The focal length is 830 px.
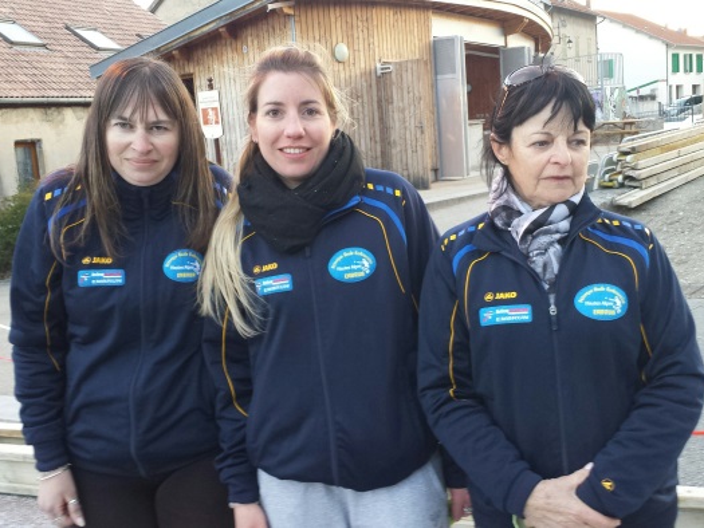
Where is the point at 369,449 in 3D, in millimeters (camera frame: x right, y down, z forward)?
(45, 480, 2137)

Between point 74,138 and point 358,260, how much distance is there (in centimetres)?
1821

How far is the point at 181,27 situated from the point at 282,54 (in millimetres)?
13529

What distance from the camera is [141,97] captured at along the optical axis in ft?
7.80

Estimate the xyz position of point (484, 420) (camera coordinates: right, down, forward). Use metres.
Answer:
(0.32, 0.38, 2.01)

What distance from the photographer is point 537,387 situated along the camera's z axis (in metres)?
1.93

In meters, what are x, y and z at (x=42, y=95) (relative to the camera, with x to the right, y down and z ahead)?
(-6.63, -3.61, 17.99)

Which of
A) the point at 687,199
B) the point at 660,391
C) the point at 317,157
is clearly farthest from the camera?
the point at 687,199

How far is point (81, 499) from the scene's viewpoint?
98.0 inches

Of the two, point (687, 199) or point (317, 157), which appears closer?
point (317, 157)

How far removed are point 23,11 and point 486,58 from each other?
39.9 ft

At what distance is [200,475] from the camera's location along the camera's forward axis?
7.90 ft

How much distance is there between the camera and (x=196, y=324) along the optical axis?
7.86 ft

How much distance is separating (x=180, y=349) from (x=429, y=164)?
14299 mm

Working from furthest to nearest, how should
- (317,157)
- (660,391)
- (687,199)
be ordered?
(687,199) > (317,157) > (660,391)

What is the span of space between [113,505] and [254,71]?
1.32 meters

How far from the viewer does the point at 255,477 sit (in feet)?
7.66

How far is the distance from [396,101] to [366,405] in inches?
564

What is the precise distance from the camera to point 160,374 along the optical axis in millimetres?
2366

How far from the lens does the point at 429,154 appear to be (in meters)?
16.4

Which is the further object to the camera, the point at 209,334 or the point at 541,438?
the point at 209,334

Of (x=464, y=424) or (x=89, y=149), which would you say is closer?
(x=464, y=424)

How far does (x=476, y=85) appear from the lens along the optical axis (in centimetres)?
2327
